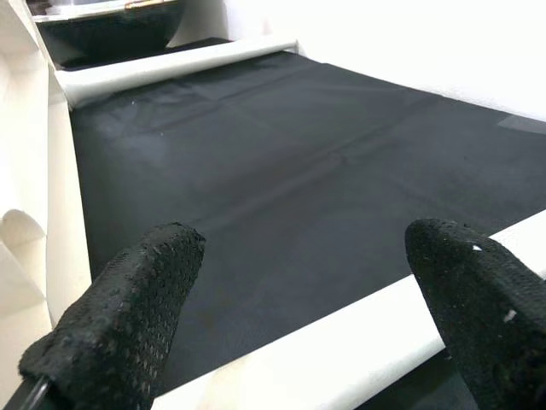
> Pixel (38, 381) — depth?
51 millimetres
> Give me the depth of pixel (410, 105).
467 millimetres
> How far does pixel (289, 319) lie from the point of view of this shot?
217 millimetres
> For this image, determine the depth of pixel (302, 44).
706 millimetres
